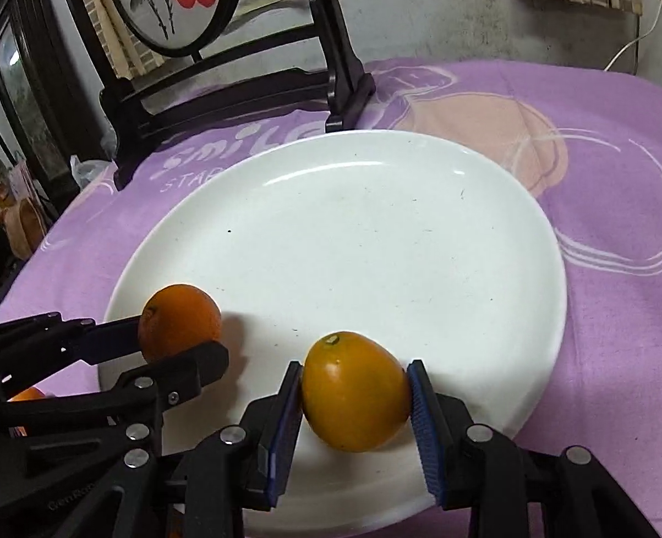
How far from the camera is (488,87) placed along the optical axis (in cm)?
28.0

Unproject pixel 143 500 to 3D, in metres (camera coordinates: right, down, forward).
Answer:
(-0.041, 0.047, 0.051)

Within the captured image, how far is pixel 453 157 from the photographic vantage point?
0.195m

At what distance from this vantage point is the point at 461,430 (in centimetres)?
7.6

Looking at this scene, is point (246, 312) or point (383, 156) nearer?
point (246, 312)

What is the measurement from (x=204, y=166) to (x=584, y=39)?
3.134ft

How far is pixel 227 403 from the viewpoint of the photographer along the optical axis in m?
0.151

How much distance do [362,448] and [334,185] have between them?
0.591 feet

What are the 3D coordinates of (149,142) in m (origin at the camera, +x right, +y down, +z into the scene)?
(-0.276, -0.193, 0.434)

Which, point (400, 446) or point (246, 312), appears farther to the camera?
point (246, 312)

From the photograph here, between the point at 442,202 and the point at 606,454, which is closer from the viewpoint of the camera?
the point at 606,454

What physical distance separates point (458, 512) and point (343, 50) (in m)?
0.361

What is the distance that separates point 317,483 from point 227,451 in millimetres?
61

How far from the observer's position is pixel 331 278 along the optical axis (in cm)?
18.8

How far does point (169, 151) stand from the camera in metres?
0.424

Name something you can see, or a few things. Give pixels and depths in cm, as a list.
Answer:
- yellow-orange fruit [356, 390]: 9.7 cm
- orange [180, 318]: 14.0 cm

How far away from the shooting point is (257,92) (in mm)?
348

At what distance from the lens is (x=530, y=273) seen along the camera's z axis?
131 millimetres
